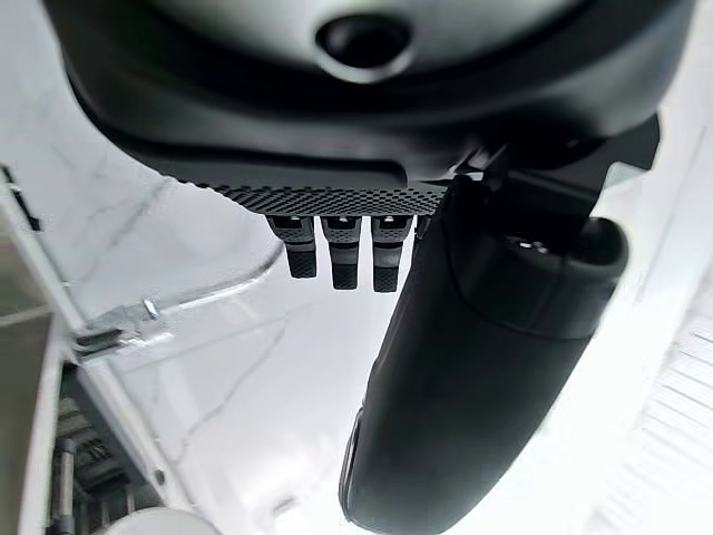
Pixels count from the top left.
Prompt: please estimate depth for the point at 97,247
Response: 0.467 meters.

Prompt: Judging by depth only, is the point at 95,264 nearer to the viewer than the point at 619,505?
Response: Yes.

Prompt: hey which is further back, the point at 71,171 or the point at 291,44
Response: The point at 71,171.

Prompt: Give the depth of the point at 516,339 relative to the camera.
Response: 0.060 meters.

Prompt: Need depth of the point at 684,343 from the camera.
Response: 1.024 meters.

